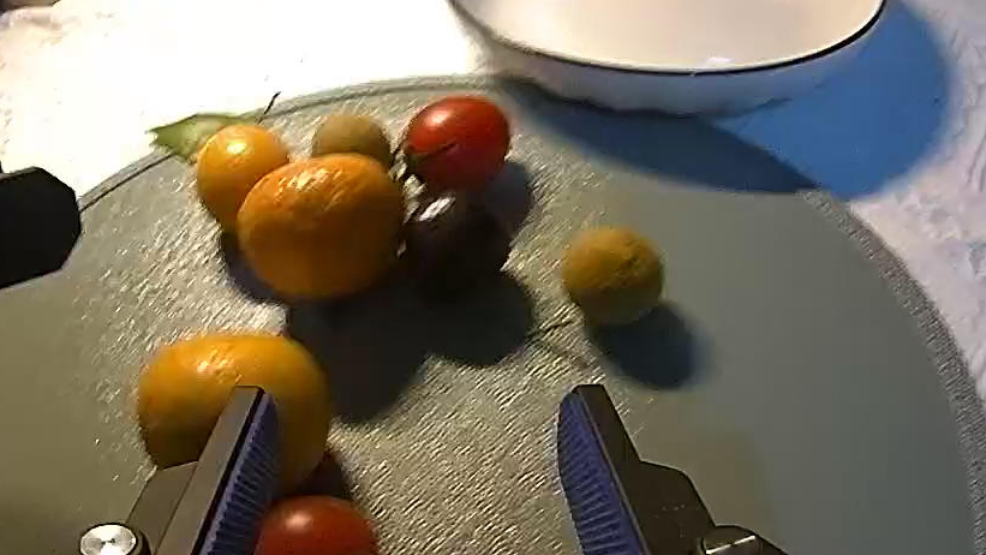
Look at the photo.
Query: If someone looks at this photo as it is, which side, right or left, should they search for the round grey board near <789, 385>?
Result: Right
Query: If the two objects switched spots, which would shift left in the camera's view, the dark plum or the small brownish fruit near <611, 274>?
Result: The small brownish fruit
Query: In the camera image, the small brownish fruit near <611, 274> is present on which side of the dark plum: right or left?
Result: Right
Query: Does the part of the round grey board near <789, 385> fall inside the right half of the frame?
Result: Yes
